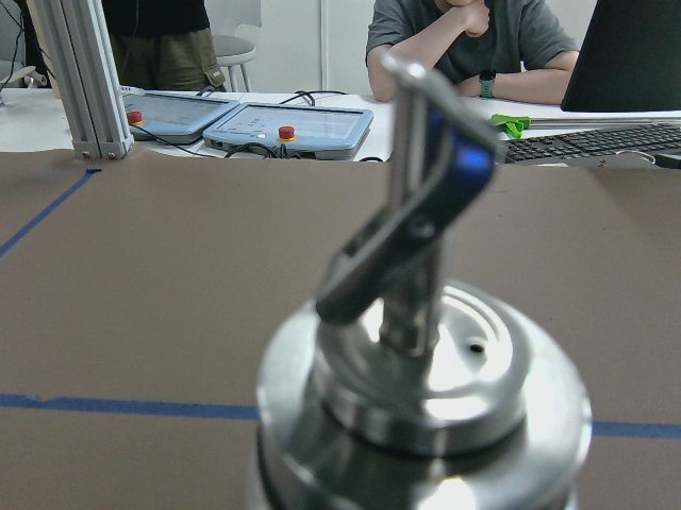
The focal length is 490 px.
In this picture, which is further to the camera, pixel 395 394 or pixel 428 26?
pixel 428 26

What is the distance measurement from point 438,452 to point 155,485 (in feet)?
0.616

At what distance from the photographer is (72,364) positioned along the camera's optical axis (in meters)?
0.334

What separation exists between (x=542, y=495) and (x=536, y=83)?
121.0cm

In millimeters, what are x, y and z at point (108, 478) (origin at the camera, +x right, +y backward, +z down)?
(-126, -264, 121)

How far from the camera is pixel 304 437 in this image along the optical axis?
0.494ft

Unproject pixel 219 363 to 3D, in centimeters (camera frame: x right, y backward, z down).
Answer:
(-8.3, -33.6, 7.6)

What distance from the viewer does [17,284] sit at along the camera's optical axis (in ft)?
1.340

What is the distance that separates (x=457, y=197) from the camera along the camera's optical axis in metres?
0.122

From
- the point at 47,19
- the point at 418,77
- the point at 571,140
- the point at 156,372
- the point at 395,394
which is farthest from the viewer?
the point at 571,140

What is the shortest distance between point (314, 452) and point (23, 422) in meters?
0.238

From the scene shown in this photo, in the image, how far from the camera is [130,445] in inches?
11.10

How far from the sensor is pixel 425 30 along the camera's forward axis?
1159 millimetres

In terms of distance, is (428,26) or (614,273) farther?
(428,26)

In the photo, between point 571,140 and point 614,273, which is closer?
point 614,273

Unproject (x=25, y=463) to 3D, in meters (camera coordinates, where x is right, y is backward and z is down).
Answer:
(-0.175, -0.271, 0.117)

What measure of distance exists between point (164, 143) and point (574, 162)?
730 millimetres

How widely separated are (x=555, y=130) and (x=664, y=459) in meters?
0.888

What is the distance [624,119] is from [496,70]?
0.335 m

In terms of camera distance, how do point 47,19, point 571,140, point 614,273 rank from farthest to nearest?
point 571,140 → point 47,19 → point 614,273

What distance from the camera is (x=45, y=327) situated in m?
0.364

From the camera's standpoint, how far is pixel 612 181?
1.936 feet

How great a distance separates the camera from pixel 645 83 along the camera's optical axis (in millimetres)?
689
